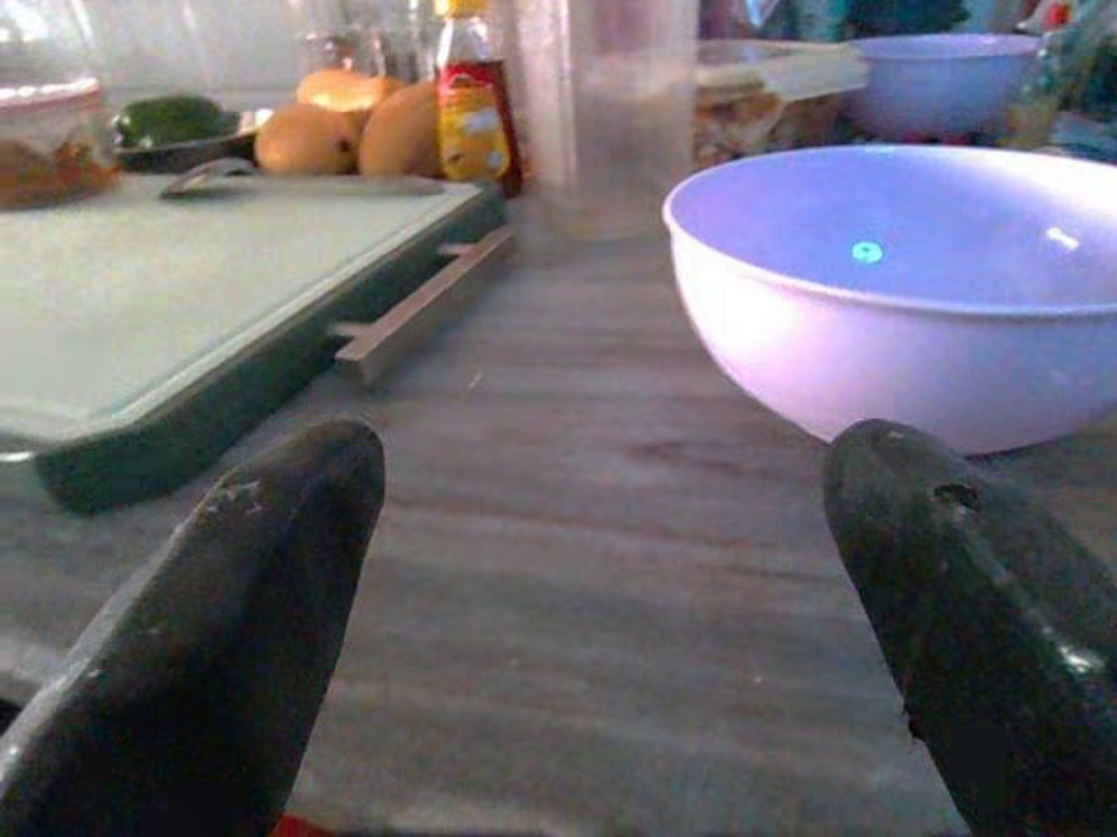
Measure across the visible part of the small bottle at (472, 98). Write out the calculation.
True size: about 4.2 cm
Edge pixels: (438, 102), (507, 95)
Size in pixels = sqrt((507 - 438)^2 + (102 - 95)^2) = 69 px
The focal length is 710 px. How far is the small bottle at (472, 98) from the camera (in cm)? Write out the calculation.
Depth = focal length * true size / size in pixels = 710 * 4.2 / 69 = 43.2 cm
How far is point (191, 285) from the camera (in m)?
0.290
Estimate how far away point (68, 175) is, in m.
0.427
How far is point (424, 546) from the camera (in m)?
0.178
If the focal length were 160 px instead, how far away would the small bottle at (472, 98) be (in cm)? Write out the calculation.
Depth = focal length * true size / size in pixels = 160 * 4.2 / 69 = 9.7 cm
